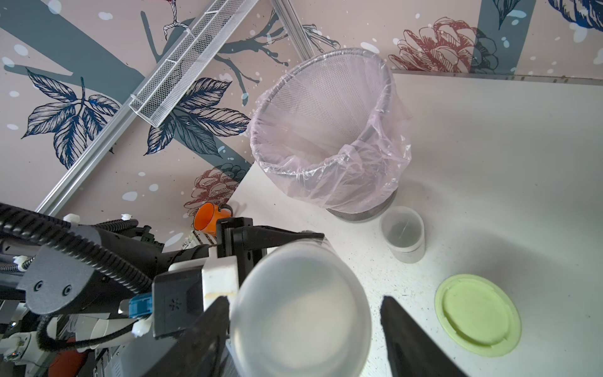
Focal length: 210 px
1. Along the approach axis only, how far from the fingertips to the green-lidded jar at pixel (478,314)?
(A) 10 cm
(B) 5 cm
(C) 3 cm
A
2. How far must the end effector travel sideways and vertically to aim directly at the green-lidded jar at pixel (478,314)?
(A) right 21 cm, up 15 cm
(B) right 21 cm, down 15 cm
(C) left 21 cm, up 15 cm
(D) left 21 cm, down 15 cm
B
